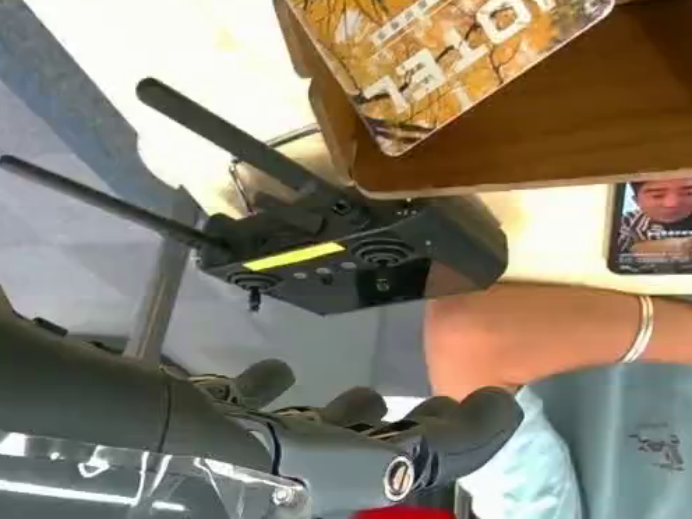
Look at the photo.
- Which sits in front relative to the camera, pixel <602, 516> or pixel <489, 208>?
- Pixel <489, 208>
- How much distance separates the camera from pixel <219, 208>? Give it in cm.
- 45.1 centimeters
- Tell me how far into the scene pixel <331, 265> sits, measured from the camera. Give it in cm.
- 38.8 centimeters
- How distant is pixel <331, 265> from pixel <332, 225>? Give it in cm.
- 4.1 centimeters
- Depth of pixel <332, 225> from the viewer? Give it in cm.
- 35.4 centimeters
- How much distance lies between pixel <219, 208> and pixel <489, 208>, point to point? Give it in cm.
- 19.6 centimeters
